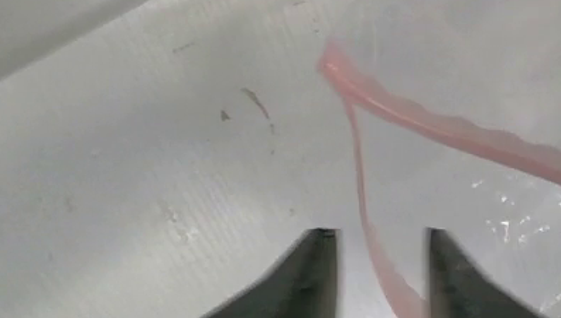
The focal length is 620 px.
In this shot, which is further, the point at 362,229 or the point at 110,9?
the point at 362,229

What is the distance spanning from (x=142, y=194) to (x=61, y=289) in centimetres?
5.4

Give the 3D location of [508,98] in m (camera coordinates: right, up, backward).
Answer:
(0.134, 0.035, -0.345)

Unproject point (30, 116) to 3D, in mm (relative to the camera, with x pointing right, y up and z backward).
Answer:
(-100, 17, -272)

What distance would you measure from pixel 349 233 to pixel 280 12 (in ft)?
0.399

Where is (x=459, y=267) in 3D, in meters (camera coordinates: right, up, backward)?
(0.032, -0.020, -0.107)

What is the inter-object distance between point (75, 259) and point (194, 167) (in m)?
0.065

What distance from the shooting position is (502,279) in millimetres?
375

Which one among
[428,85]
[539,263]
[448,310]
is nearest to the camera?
[448,310]

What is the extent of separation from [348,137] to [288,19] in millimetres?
68

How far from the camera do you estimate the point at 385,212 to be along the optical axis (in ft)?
1.100

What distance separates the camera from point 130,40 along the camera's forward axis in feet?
0.908

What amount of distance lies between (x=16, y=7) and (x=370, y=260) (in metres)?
0.207

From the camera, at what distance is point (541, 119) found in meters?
0.356

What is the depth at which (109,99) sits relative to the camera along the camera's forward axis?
0.279 meters

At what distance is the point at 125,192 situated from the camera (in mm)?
289

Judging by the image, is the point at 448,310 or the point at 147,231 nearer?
the point at 448,310

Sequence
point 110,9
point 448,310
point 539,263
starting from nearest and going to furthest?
1. point 448,310
2. point 110,9
3. point 539,263

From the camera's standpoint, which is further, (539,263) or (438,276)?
(539,263)

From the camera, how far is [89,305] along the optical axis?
0.295m

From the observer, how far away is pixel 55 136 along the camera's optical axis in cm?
27.6

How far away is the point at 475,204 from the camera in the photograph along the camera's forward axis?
35.4 centimetres

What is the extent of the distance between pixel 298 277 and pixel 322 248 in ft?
0.058
